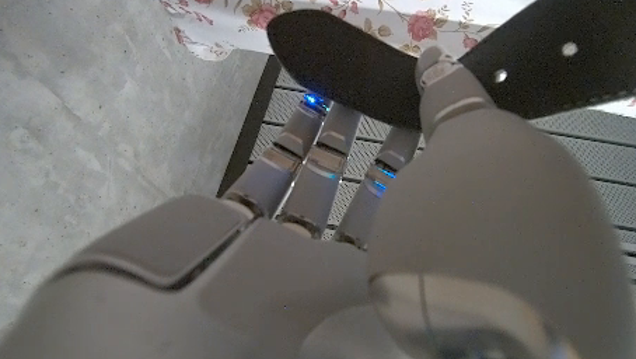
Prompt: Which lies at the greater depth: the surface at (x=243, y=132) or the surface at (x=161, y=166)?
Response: It's the surface at (x=243, y=132).

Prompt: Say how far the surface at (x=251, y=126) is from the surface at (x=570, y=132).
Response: Somewhere around 1.49 meters.

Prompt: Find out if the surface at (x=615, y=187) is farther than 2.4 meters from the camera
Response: No

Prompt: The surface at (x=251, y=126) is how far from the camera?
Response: That's 1.45 meters.

